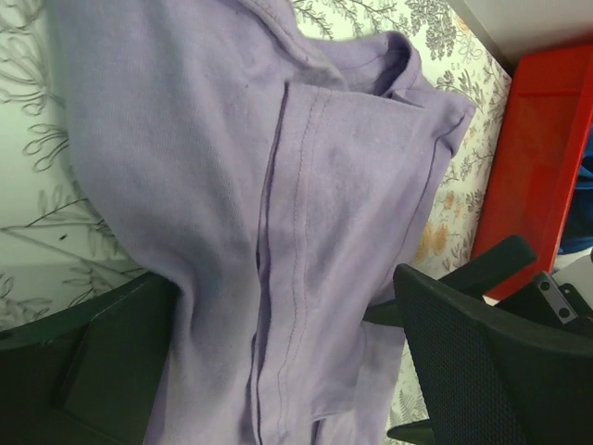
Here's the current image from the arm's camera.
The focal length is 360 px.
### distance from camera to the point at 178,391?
5.4 inches from the camera.

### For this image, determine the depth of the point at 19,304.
Close to 4.5 inches.

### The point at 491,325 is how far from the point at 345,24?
Roughly 6.7 inches.

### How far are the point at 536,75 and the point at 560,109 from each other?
It's about 1.8 inches.

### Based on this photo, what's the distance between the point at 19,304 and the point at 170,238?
About 2.0 inches apart.

